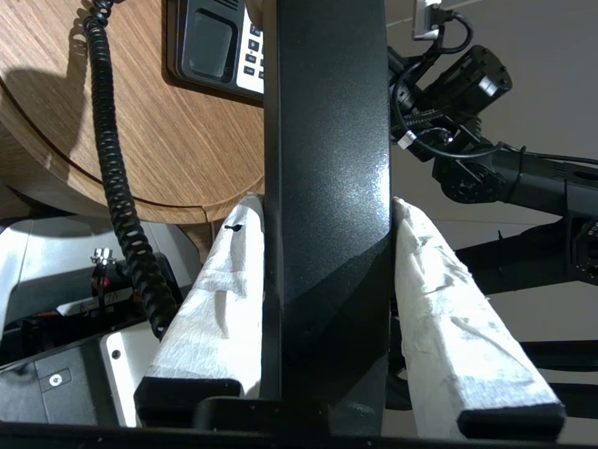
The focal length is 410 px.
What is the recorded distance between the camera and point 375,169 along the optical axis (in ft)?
0.362

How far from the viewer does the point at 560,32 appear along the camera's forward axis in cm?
82.8

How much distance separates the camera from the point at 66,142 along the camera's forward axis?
0.321 meters

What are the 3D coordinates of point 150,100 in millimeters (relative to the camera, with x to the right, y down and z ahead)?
(-138, -116, 383)

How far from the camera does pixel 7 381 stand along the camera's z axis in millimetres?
412

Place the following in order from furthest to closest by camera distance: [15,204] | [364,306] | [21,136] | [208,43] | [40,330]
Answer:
1. [15,204]
2. [40,330]
3. [208,43]
4. [21,136]
5. [364,306]

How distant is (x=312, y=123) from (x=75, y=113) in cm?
29.2

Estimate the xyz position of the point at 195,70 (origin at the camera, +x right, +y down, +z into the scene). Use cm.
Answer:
(-9.7, -14.5, 38.8)

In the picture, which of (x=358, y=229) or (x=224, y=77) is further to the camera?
(x=224, y=77)

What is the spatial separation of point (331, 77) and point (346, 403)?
8.5cm

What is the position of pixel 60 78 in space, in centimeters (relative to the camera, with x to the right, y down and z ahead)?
(-18.5, -11.3, 31.6)

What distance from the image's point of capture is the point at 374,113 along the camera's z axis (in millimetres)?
112

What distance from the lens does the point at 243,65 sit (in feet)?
1.371

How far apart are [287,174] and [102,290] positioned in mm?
664

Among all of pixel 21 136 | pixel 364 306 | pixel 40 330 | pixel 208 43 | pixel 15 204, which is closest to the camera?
pixel 364 306

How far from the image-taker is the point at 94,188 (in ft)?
1.111

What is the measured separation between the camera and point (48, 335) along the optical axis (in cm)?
58.8

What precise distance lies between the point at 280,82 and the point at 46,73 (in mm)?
285

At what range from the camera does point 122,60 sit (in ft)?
1.164

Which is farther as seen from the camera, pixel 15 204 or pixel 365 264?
pixel 15 204

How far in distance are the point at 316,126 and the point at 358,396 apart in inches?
2.79

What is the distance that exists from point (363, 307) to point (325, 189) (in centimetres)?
3.2

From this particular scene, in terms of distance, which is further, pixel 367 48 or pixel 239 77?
pixel 239 77
